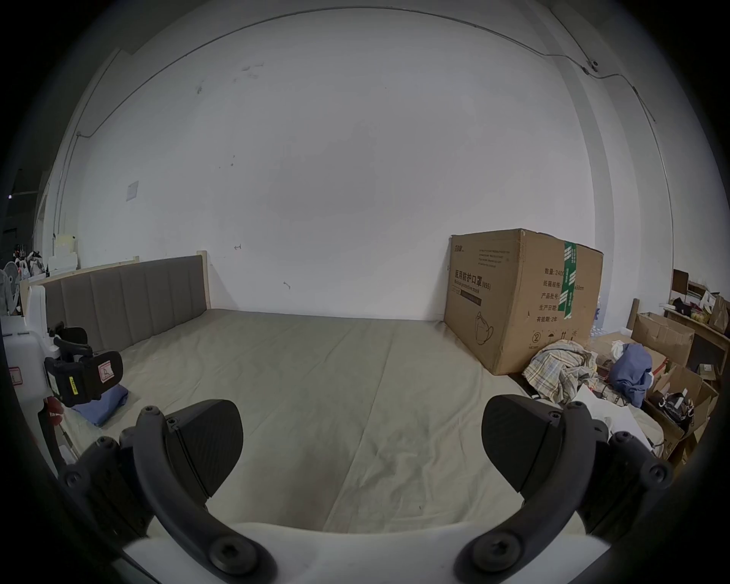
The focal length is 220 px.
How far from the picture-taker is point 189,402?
15.30 inches

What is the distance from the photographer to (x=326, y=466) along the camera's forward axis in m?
0.309

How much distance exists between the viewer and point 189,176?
1.043m

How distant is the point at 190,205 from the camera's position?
42.76 inches

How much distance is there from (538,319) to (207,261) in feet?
5.720

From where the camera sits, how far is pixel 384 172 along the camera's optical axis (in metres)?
1.044

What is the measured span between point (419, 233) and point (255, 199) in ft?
3.153

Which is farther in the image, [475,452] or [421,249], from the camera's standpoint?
[421,249]

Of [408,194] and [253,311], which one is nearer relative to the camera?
[408,194]

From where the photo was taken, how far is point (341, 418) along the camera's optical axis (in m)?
0.446

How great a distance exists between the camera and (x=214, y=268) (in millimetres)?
1175

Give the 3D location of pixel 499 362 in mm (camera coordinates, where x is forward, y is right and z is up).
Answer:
(615, 455, -237)

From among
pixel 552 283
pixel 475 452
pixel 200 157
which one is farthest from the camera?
pixel 200 157

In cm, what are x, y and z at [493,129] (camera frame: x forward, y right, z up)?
(92.6, 79.3, 101.2)

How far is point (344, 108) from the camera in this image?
95.8cm

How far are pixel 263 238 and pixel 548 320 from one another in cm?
140.7

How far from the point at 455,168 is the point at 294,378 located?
126.3 cm

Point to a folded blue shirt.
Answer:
[103,402]
